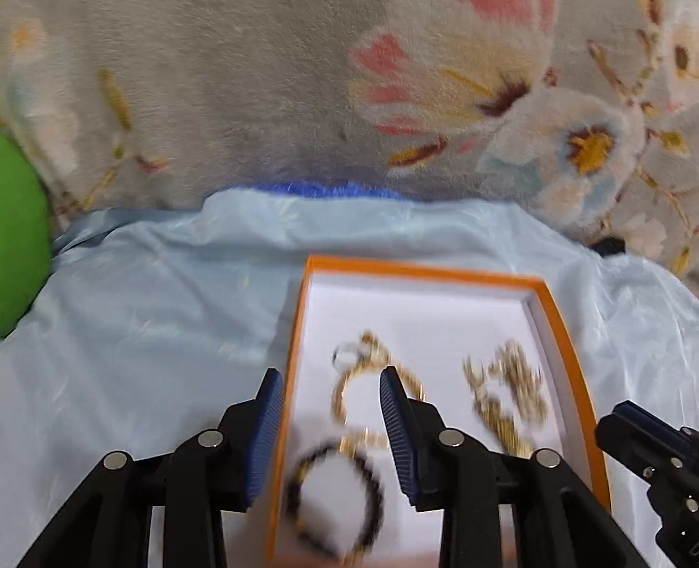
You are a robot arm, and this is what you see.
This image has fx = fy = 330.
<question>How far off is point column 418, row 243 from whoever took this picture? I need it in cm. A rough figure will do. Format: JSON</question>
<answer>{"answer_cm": 28}</answer>
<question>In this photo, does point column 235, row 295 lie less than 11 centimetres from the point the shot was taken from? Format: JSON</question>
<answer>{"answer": false}</answer>
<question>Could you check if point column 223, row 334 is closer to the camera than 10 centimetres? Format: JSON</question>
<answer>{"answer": false}</answer>
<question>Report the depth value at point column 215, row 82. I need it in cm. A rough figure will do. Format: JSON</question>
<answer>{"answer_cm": 22}</answer>
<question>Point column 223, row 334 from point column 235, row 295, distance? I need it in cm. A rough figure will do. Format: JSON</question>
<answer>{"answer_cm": 3}</answer>
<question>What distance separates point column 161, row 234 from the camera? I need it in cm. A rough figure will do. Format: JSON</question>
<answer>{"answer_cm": 28}</answer>
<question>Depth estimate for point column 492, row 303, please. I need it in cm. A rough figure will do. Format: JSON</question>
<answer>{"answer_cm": 27}</answer>
